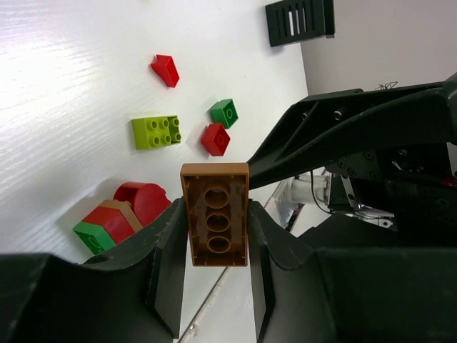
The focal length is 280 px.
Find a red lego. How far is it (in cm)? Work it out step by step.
Pixel: (215, 141)
Endpoints: (209, 153), (222, 126)
Size in pixels = √((222 − 209)² + (153 − 126)²) = 30 px
Actual size ≈ 4.0 cm
Depth = focal length × actual size / size in pixels = 280 × 4.0 / 30 = 37.3 cm
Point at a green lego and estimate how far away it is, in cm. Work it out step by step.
Pixel: (223, 111)
Endpoints: (220, 101), (228, 128)
Size in pixels = √((228 − 220)² + (128 − 101)²) = 28 px
Actual size ≈ 3.8 cm
Depth = focal length × actual size / size in pixels = 280 × 3.8 / 28 = 38.0 cm
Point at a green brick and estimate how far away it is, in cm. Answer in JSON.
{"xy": [94, 236], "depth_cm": 21.9}
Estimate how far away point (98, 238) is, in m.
0.222
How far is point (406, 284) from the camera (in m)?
0.031
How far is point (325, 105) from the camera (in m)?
0.171
